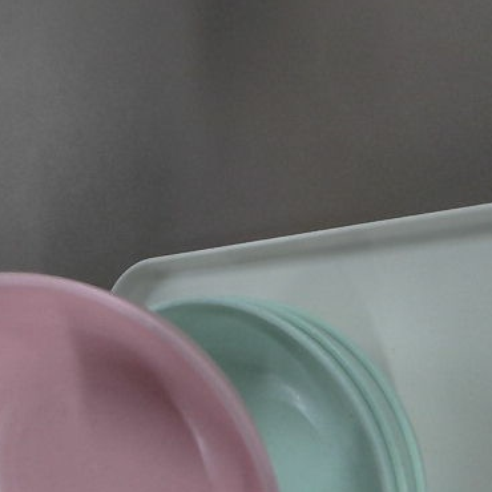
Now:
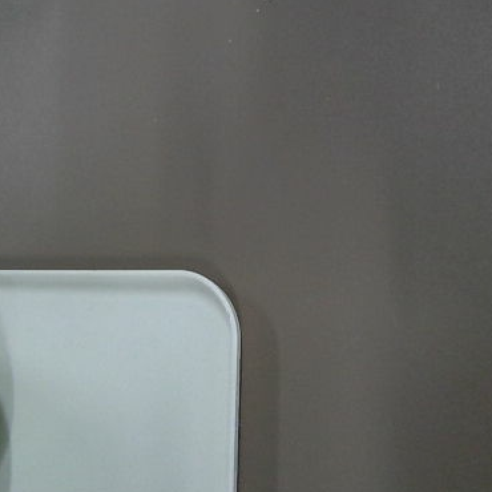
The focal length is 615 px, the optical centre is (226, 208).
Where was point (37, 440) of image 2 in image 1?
[456, 456]
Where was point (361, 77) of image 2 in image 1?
out of view
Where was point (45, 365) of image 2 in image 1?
[447, 347]
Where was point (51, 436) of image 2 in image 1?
[480, 447]
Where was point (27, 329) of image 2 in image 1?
[402, 302]
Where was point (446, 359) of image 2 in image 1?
out of view
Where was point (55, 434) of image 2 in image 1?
[487, 443]
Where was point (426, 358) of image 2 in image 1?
out of view
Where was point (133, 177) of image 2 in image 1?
out of view
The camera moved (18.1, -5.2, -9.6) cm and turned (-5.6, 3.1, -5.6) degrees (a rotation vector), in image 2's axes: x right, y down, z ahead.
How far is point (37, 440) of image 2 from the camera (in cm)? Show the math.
In image 1: (456, 456)
Lens distortion: small
With the camera's turn undone = (456, 456) rotated by (5.6, -3.1, 5.6) degrees = (391, 403)
Shift in x = 391 - 37 = 354 px
Pixels from centre = 391 - 226 = 165 px
Depth = (focal length * move right - pixels from centre * move ahead) / shift = (615 * 18.1 - 165 * (-9.6)) / 354 = (11131.5 - (-1584)) / 354 = 12715.5 / 354 = 35.9 cm
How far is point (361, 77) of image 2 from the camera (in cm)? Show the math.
In image 1: out of view, so can't triangulate
Estimated depth: about 30.8 cm
